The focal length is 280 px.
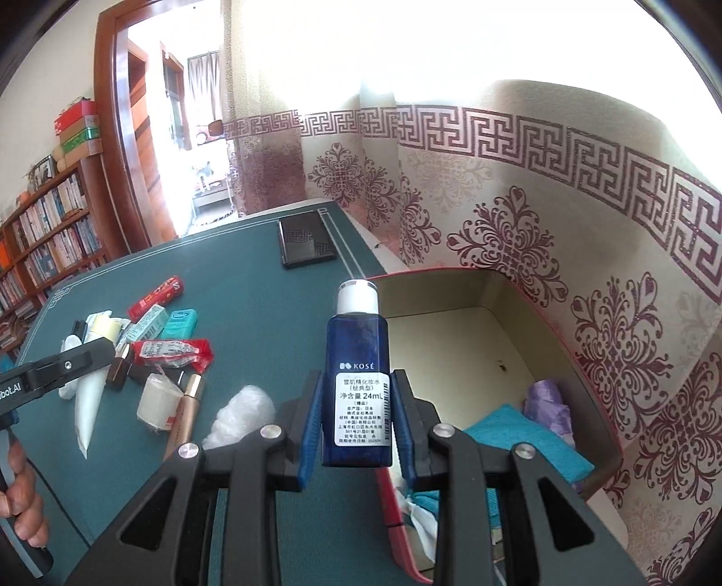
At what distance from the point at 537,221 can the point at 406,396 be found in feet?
0.673

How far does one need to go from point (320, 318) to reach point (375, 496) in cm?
19.3

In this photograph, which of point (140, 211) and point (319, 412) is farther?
point (140, 211)

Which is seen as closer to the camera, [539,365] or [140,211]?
[539,365]

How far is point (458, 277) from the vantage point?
280mm

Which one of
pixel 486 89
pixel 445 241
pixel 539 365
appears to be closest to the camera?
pixel 486 89

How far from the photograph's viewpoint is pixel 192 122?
3.040m

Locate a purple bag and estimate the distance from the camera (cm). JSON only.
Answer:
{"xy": [548, 406], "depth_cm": 17.8}

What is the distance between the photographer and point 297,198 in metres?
0.654

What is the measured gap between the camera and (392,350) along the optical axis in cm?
26.6

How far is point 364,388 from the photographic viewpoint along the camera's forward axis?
0.351 ft

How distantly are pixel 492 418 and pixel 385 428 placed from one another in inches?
5.64

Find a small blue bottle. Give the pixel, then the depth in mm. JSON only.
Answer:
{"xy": [359, 383], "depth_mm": 108}

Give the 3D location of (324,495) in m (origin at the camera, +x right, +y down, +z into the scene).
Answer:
(-0.024, 0.136, 0.170)

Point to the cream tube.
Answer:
(93, 392)

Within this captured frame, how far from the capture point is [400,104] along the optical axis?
234 mm

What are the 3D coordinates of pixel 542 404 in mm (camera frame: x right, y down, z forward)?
(155, 79, 184)

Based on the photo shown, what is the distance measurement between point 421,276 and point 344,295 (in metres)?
0.155

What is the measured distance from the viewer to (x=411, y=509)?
0.119 m

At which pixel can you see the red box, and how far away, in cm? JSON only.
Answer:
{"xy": [451, 343], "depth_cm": 27.2}

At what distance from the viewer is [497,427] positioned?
0.577 ft
